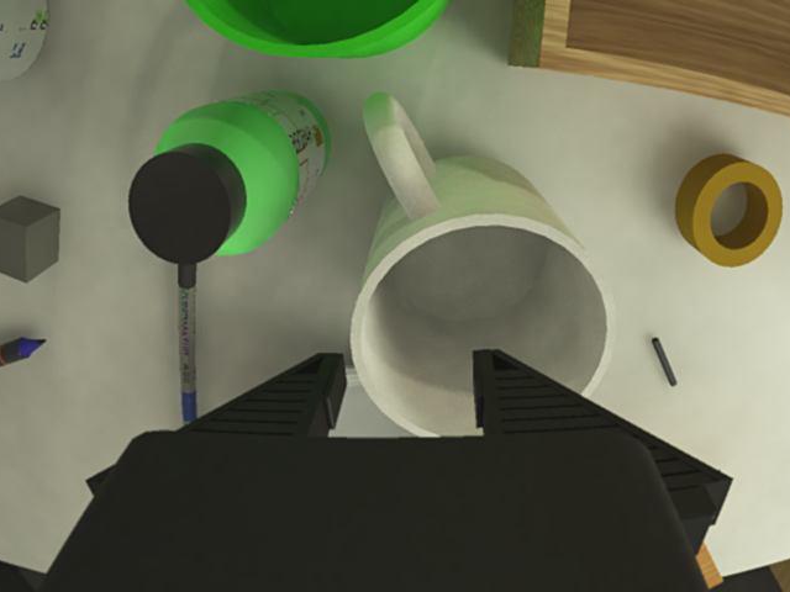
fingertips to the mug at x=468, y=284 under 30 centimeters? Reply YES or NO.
YES
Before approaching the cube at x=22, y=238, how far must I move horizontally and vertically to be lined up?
18.7 centimeters to the left / 0.6 centimeters up
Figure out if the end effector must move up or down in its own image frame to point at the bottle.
Up
